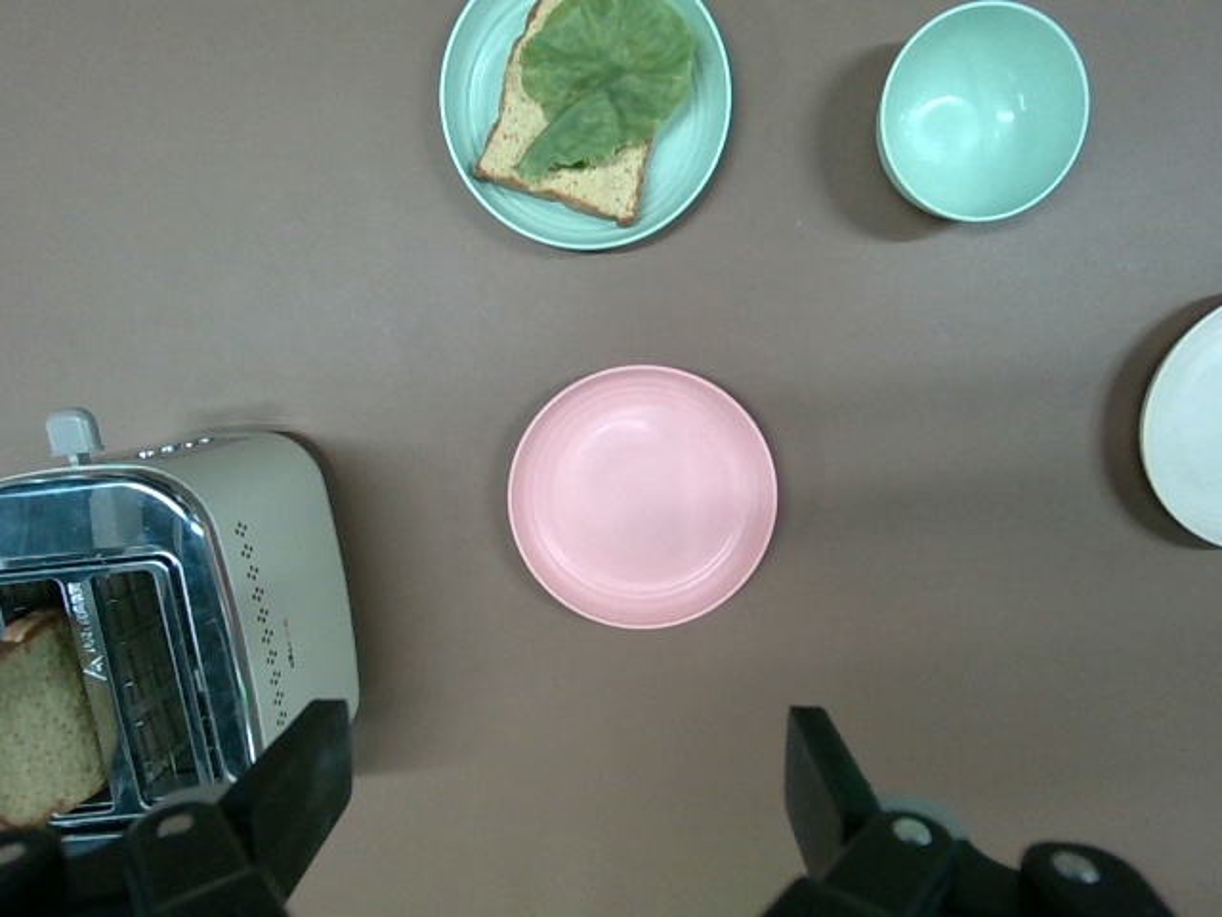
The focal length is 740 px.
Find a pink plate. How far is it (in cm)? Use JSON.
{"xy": [642, 478], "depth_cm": 56.3}
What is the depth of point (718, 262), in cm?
53.9
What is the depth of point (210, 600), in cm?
40.4
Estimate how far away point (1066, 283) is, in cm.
54.0
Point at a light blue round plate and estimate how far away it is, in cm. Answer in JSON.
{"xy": [690, 144], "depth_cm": 51.6}
